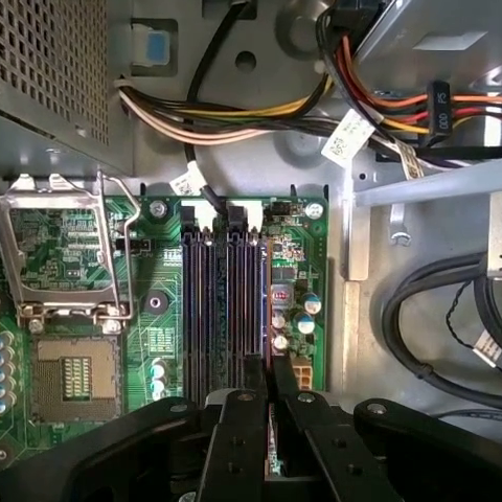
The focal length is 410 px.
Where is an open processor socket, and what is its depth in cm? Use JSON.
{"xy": [71, 378], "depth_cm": 19.5}
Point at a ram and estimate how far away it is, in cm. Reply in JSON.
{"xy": [268, 303], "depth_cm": 19.0}
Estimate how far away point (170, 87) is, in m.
0.194
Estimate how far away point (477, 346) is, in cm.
20.7
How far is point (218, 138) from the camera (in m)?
0.190
